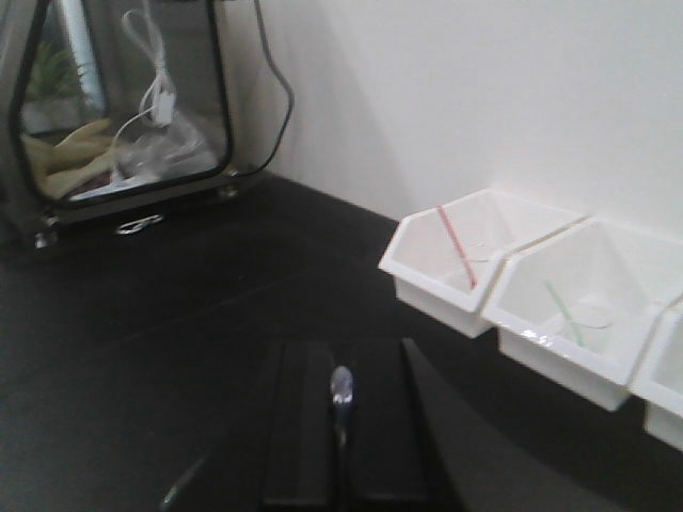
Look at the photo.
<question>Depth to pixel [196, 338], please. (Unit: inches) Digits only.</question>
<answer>25.5</answer>
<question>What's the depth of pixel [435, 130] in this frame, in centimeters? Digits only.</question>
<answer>84.9</answer>
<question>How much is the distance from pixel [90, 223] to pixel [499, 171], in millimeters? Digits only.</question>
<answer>722</answer>
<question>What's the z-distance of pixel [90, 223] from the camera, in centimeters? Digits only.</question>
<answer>96.7</answer>
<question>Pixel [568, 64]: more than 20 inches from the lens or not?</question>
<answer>yep</answer>
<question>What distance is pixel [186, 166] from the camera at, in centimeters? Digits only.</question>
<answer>106.4</answer>
